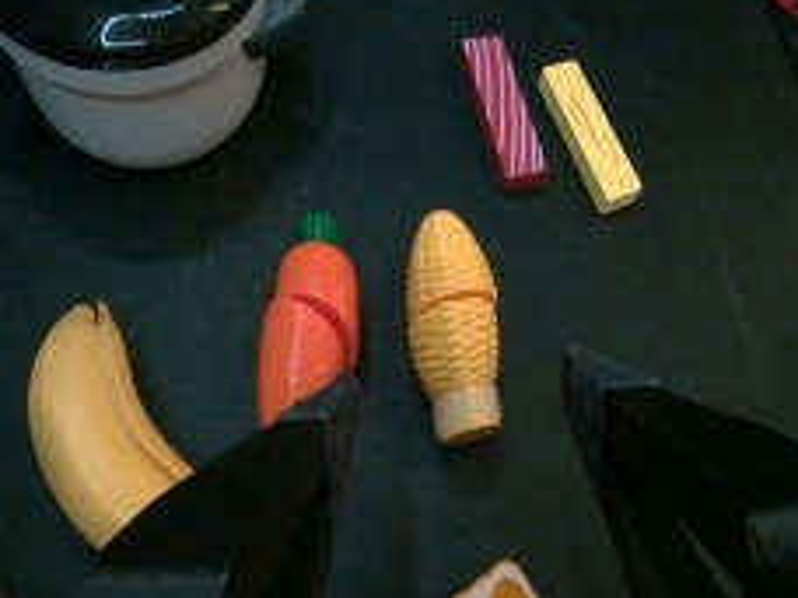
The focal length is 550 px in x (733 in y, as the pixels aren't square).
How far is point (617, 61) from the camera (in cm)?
35.0
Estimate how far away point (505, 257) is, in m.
0.276
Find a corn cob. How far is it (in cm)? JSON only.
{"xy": [456, 319], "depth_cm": 21.6}
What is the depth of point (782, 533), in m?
0.072
